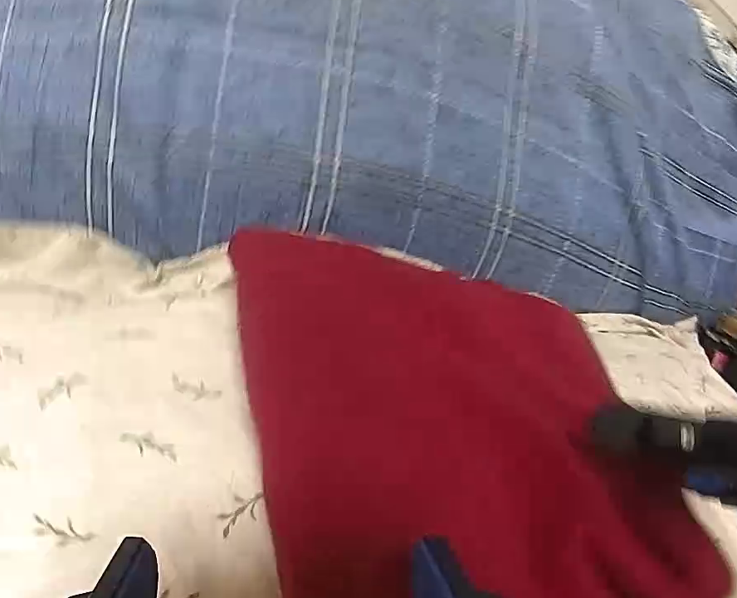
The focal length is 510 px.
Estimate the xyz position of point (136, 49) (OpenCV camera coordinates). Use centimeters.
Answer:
(-15.2, -18.8, 31.2)

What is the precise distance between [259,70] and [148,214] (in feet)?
0.441

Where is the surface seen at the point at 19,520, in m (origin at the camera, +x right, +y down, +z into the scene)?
(-0.133, 0.081, 0.151)

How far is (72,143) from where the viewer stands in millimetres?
307

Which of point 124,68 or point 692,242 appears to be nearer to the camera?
point 124,68

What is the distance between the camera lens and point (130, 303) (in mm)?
287

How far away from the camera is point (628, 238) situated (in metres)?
0.512

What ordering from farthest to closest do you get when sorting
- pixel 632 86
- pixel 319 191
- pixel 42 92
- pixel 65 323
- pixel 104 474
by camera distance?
pixel 632 86 → pixel 319 191 → pixel 42 92 → pixel 65 323 → pixel 104 474

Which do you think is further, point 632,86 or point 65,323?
point 632,86

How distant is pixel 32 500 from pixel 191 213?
0.245m

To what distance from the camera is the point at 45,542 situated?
0.483 feet

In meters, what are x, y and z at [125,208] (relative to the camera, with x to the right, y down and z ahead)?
(-0.169, -0.071, 0.338)

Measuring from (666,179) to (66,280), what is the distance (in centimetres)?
59.0

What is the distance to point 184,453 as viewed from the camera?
0.202m

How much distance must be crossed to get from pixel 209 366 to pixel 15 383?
102 millimetres

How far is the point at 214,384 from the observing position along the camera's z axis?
0.243 metres

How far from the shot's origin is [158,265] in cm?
34.0

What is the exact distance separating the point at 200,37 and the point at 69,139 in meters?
0.118

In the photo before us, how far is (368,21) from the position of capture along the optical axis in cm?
37.4

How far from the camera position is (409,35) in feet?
1.274

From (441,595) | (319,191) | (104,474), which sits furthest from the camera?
(319,191)

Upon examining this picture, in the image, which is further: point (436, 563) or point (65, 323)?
point (65, 323)

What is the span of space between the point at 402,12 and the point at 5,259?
1.176ft
